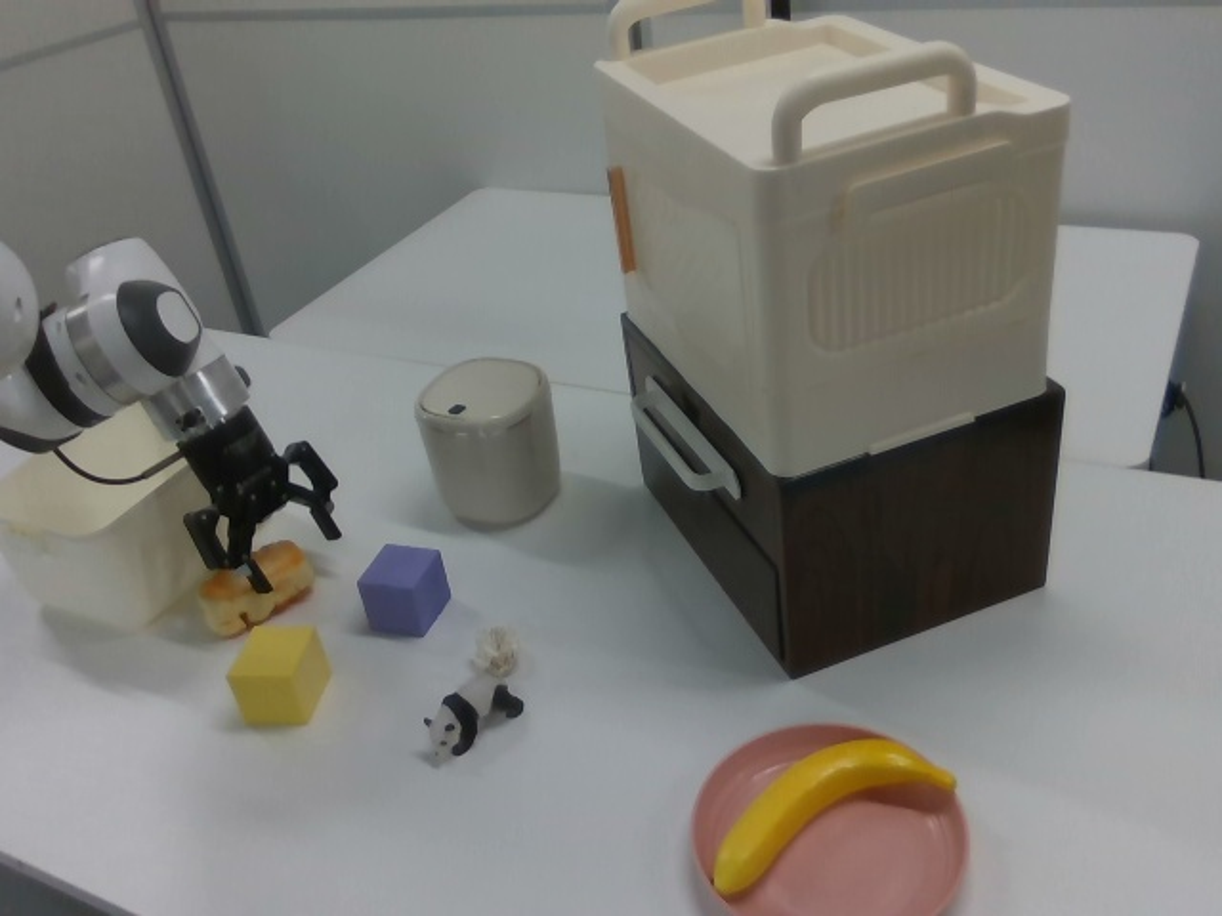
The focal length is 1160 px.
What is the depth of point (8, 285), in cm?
73.5
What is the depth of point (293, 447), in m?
1.159
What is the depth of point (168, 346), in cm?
96.6
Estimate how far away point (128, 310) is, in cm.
94.8
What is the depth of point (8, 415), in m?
0.932
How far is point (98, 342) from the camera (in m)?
0.941
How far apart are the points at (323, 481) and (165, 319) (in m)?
0.258
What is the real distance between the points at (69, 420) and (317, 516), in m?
0.274
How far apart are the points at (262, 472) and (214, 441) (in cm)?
6.6
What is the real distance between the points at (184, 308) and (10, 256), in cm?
25.9
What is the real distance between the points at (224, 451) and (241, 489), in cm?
4.8
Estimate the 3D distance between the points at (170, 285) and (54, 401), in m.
0.159
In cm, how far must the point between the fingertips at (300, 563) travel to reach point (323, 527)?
4.6
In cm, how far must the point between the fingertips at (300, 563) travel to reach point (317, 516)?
5.2
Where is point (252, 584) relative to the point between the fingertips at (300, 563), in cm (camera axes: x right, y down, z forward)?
-3.4, 1.6, -4.5
